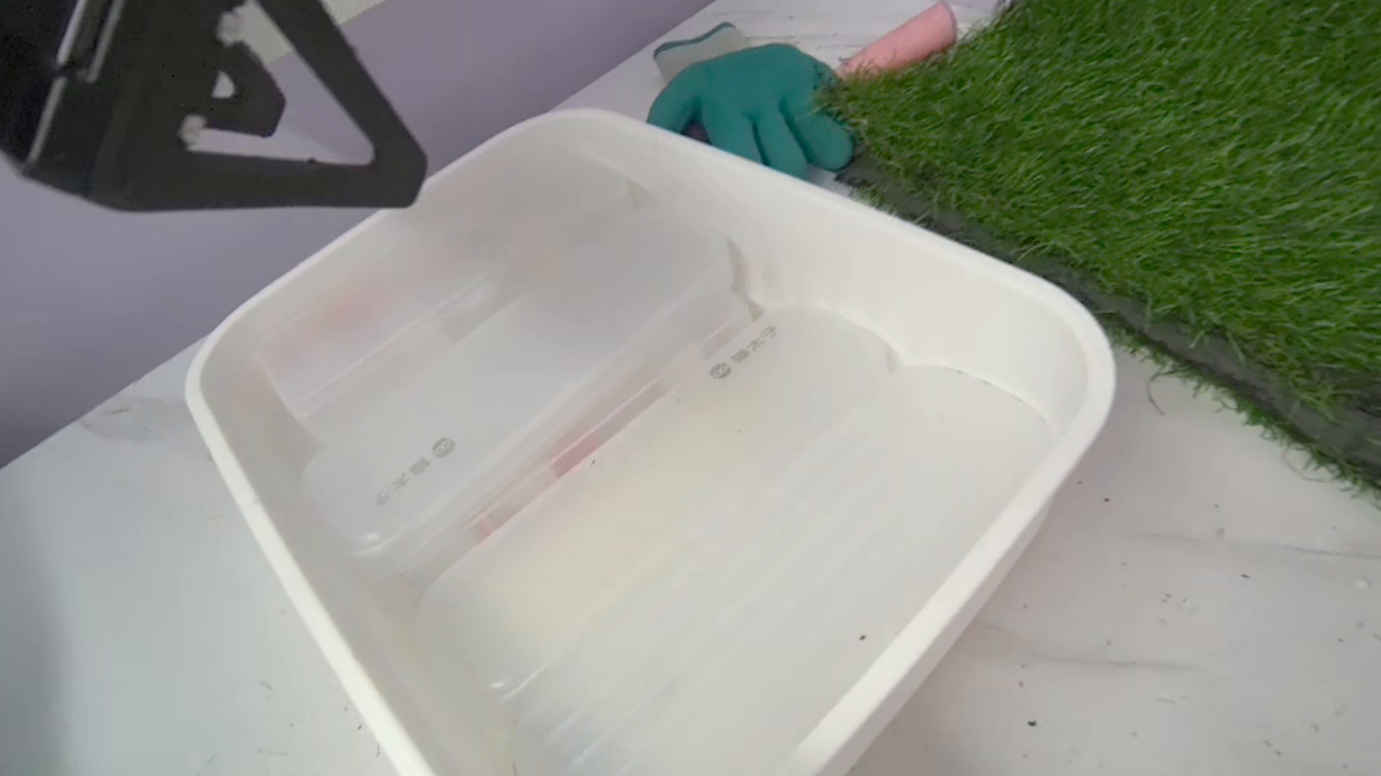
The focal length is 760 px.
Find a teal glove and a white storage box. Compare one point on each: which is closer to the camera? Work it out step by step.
Teal glove: pixel (742, 92), depth ~ 49.0 cm
White storage box: pixel (646, 440), depth ~ 32.7 cm
Comparison: 32.7 < 49.0
Answer: white storage box
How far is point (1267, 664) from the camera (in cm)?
24.4
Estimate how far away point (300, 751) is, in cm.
30.2
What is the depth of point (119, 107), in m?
0.147
